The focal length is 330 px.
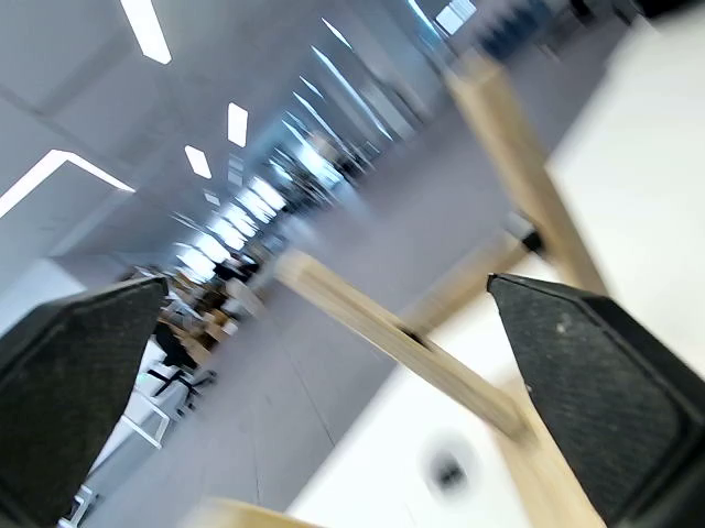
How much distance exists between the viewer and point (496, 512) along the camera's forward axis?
0.233 metres

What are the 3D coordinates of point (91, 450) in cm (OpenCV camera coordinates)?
(-5.1, 3.4, 6.6)

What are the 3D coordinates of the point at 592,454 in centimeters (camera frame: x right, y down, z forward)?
(4.4, 3.2, 6.0)

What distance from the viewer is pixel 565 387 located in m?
0.067

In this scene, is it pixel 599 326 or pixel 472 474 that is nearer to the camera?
pixel 599 326

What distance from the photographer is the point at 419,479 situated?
0.959 ft

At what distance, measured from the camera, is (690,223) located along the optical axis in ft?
0.915

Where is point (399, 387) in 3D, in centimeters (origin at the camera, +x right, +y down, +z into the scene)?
(5.7, 12.9, 39.3)

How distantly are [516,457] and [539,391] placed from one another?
0.656 feet

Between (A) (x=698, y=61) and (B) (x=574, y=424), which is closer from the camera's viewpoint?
(B) (x=574, y=424)

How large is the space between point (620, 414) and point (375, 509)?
1.021 feet

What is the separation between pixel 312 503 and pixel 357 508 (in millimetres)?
71

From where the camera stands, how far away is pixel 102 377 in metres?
0.069

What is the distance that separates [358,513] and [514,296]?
316mm

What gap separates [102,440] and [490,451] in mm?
275

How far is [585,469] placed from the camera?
6.2 centimetres

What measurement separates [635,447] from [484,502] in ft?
0.795

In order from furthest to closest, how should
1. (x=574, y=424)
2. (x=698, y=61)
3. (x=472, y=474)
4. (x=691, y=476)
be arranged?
(x=698, y=61)
(x=472, y=474)
(x=574, y=424)
(x=691, y=476)

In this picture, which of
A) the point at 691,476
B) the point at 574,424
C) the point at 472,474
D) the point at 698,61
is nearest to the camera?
the point at 691,476

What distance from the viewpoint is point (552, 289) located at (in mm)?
70

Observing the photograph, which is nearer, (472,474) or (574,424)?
(574,424)

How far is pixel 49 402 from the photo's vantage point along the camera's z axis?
0.055 meters

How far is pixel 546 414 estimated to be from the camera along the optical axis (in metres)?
0.073
